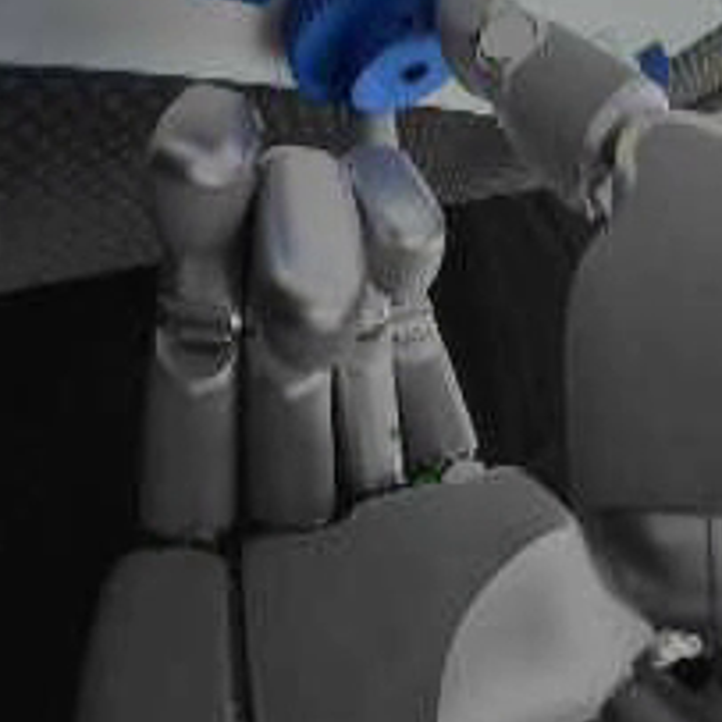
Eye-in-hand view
how far between the spot at pixel (101,126) and the spot at pixel (634,44)
Use centimeters. A rough figure will do.
27 centimeters
Taking 7 centimeters as the threshold, is the spot at pixel (58,179) beyond it from the camera?
yes
How far is it from the spot at pixel (58,179) over to the spot at pixel (250,72)? Use centimeters. A rough figure will do.
7 centimeters
